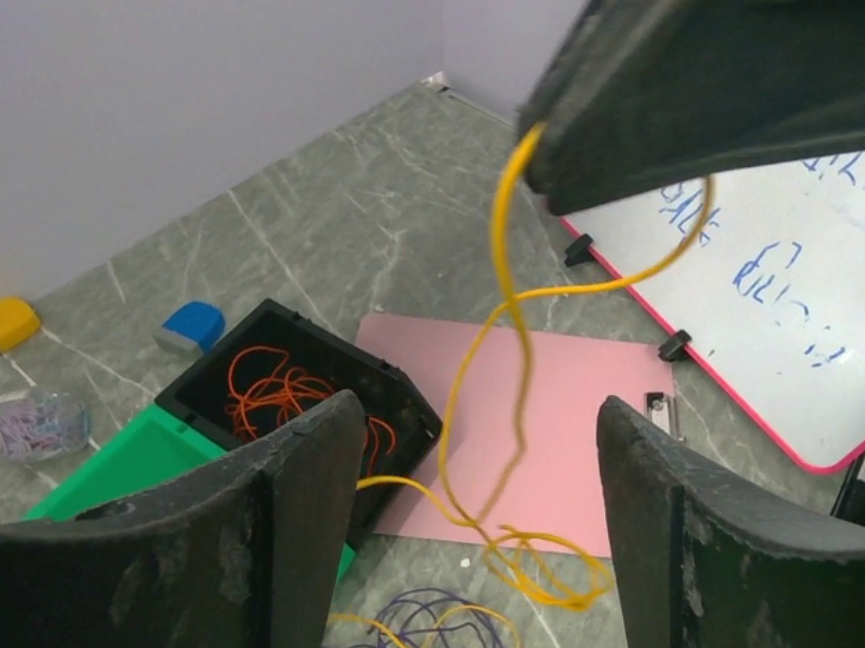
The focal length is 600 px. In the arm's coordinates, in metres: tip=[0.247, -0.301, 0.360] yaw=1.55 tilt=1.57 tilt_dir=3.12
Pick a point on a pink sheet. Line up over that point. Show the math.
Pink sheet: pixel (592, 369)
Going straight down, the gripper lands at: (478, 405)
Gap right in the picture ≈ 0.122 m
Gap up in the picture ≈ 0.262 m
Picture right, in the arm's axes = (cos(yaw), sin(yaw)) = (cos(1.55), sin(1.55)) = (0.021, 1.000)
Picture up, in the arm's axes = (-sin(yaw), cos(yaw)) = (-1.000, 0.021)
Move = gap right · picture right + gap up · picture up = 0.122 · (0.021, 1.000) + 0.262 · (-1.000, 0.021) = (-0.259, 0.128) m
Goal = tip + move = (0.247, -0.301) + (-0.259, 0.128) = (-0.012, -0.173) m
Length of the move = √((-0.259)² + 0.128²) = 0.289 m
Lined up before the move (within 0.02 m)? 0.289 ≥ 0.02, so no
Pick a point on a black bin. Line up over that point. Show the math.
Black bin: pixel (196, 399)
Going straight down, the gripper lands at: (478, 405)
Gap right in the picture ≈ -0.204 m
Gap up in the picture ≈ 0.166 m
Picture right, in the arm's axes = (cos(yaw), sin(yaw)) = (cos(1.55), sin(1.55)) = (0.021, 1.000)
Picture up, in the arm's axes = (-sin(yaw), cos(yaw)) = (-1.000, 0.021)
Move = gap right · picture right + gap up · picture up = -0.204 · (0.021, 1.000) + 0.166 · (-1.000, 0.021) = (-0.170, -0.201) m
Goal = tip + move = (0.247, -0.301) + (-0.170, -0.201) = (0.077, -0.502) m
Length of the move = √((-0.170)² + (-0.201)²) = 0.263 m
Lined up before the move (within 0.02 m)? 0.263 ≥ 0.02, so no
